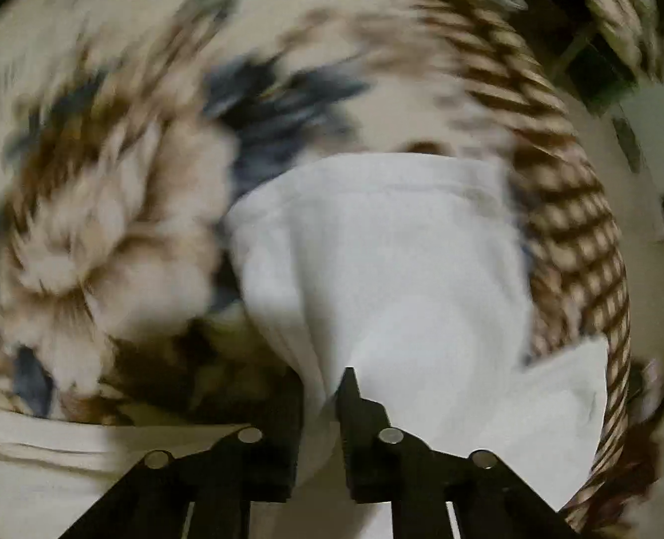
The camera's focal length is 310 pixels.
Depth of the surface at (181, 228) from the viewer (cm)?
15.3 centimetres

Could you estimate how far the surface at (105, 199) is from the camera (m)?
0.146 metres

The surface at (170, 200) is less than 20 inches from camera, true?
yes

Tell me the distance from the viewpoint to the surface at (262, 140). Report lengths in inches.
6.6 inches

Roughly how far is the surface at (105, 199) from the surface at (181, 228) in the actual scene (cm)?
5.9 centimetres

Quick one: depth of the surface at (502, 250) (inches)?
7.0 inches

